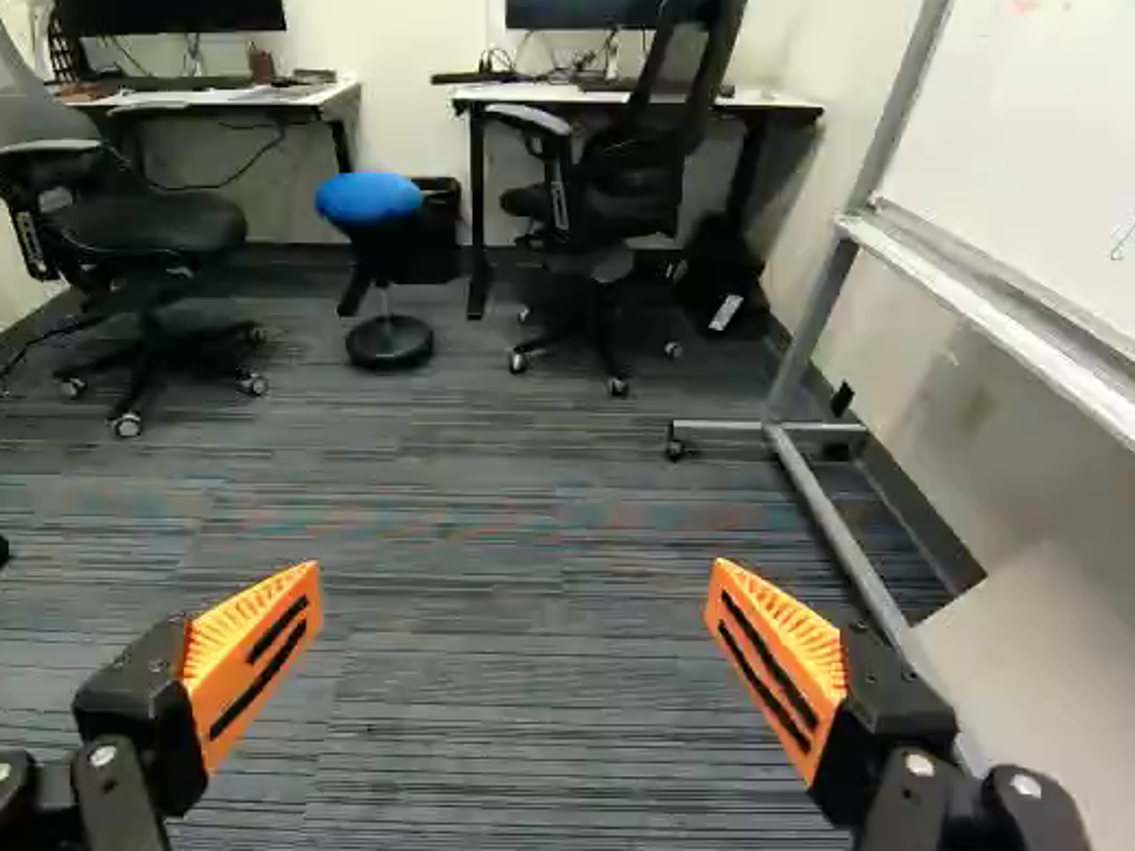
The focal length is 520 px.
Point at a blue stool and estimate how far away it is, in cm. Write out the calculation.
Pixel: (377, 206)
Opposite edges: (367, 174), (382, 368)
Size in the image = sqrt((382 - 367)^2 + (368 - 174)^2) = 195 px
True size: about 59.5 cm
Depth = focal length * true size / size in the image = 520 * 59.5 / 195 = 158.7 cm
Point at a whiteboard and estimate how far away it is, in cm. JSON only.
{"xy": [1037, 152], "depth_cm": 71.3}
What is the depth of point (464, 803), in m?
0.86
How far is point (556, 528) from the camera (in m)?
1.32
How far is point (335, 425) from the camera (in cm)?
163.2
